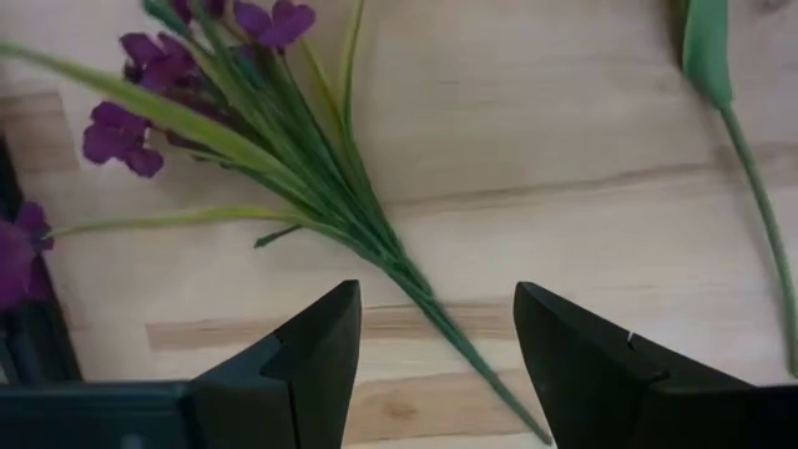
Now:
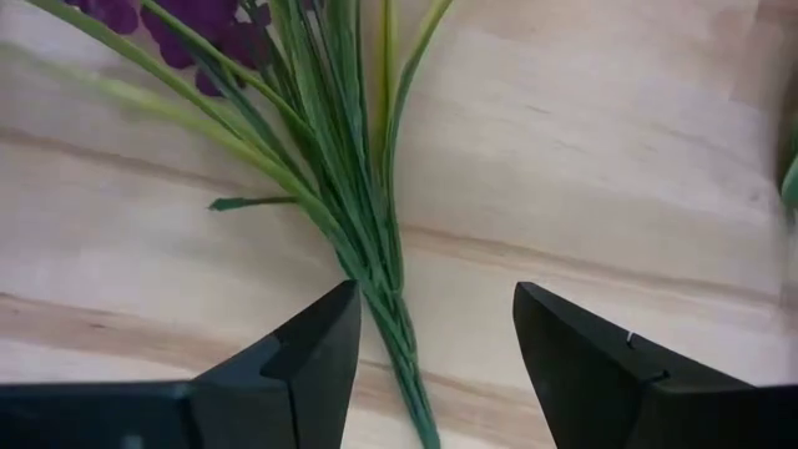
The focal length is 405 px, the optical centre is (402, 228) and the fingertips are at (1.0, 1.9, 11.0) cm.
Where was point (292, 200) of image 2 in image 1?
[306, 226]
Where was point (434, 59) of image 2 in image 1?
[362, 76]
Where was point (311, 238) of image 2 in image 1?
[333, 244]
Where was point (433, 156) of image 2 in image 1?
[390, 144]
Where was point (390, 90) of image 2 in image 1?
[339, 117]
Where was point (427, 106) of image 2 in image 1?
[370, 110]
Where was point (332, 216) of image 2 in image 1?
[335, 228]
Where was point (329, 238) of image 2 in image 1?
[342, 242]
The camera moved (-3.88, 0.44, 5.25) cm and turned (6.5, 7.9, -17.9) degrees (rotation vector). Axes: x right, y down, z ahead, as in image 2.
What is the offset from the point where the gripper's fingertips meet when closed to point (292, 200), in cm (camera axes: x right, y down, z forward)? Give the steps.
Match in image 1: (306, 226)
Lens distortion: small
With the camera's turn undone = (306, 226) rotated by (-6.5, -7.9, 17.9) degrees = (244, 233)
Shift in x = 244 − 292 = -48 px
Pixels from centre = 244 − 402 = -158 px
Depth = (focal length × move right − pixels from centre × move ahead) / shift = (405 × (-3.88) − (-158) × 5.25) / (-48) = (-1571.4 − (-829.5)) / (-48) = -741.9 / (-48) = 15.5 cm
Right of the camera = (x − centre x) × depth / focal length = (292 − 402) × 15.5 / 405 = -4.2 cm
Down from the camera = (y − centre y) × depth / focal length = (200 − 228) × 15.5 / 405 = -1.1 cm
Offset = (right, down, depth) − fingertips = (-4.2, -1.1, 15.5) − (1.0, 1.9, 11.0) = (-5.2, -3.0, 4.5) cm
Is that point where the fingertips would close? no
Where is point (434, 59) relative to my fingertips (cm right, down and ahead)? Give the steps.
Match in image 1: (362, 76)
Lens distortion: small
With the camera's turn undone = (362, 76) rotated by (-6.5, -7.9, 17.9) degrees = (349, 111)
Shift in x = 349 − 434 = -85 px
Pixels from centre = 349 − 402 = -53 px
Depth = (focal length × move right − pixels from centre × move ahead) / shift = (405 × (-3.88) − (-53) × 5.25) / (-85) = (-1571.4 − (-278.25)) / (-85) = -1293.15 / (-85) = 15.2 cm
Right of the camera = (x − centre x) × depth / focal length = (434 − 402) × 15.2 / 405 = 1.2 cm
Down from the camera = (y − centre y) × depth / focal length = (59 − 228) × 15.2 / 405 = -6.3 cm
Offset = (right, down, depth) − fingertips = (1.2, -6.3, 15.2) − (1.0, 1.9, 11.0) = (0.2, -8.2, 4.2) cm
Is that point where the fingertips would close? no
